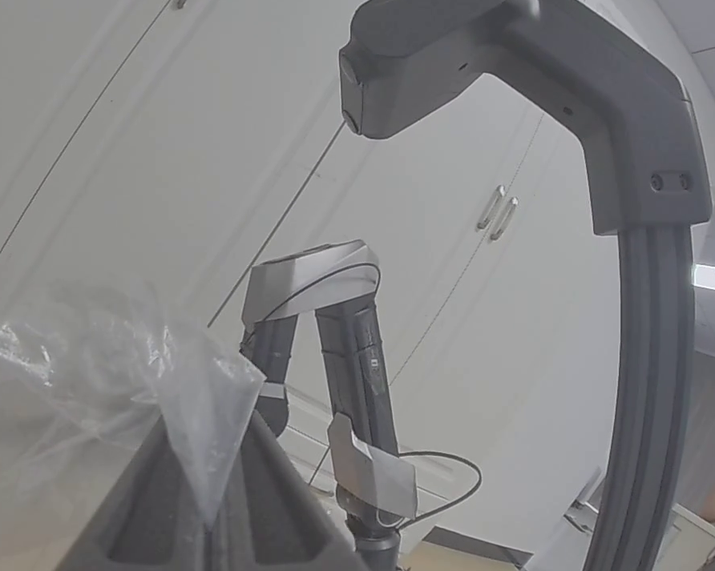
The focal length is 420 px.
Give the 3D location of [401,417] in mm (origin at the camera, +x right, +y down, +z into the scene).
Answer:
(103, 283, 934)

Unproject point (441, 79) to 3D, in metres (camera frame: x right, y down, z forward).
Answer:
(0.052, -0.109, 0.218)

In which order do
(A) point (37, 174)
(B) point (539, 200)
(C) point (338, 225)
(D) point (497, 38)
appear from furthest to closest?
(B) point (539, 200) > (C) point (338, 225) > (A) point (37, 174) > (D) point (497, 38)

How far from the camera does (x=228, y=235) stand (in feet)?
2.33

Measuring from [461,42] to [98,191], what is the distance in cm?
64.5

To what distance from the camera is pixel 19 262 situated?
57.3cm

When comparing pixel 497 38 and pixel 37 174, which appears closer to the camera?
pixel 497 38

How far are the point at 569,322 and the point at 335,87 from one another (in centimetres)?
83.4

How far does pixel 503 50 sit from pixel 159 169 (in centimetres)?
60.4

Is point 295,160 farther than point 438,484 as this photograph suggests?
No

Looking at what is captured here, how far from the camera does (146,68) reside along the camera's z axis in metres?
0.58

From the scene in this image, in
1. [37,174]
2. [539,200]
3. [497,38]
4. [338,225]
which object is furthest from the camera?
[539,200]

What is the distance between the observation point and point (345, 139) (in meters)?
0.74

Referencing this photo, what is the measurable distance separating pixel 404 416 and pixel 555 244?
522 millimetres

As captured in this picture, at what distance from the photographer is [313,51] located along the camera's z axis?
0.69 meters

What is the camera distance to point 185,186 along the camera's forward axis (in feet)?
2.17

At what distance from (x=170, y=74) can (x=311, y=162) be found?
304 millimetres

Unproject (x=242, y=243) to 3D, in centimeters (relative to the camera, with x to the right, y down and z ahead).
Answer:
(-20.2, -7.1, 72.3)

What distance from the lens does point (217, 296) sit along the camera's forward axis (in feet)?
2.39

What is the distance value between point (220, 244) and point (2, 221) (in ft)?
1.34

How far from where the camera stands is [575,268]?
1.06 meters

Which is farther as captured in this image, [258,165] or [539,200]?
[539,200]

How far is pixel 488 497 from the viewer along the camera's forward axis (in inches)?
48.28
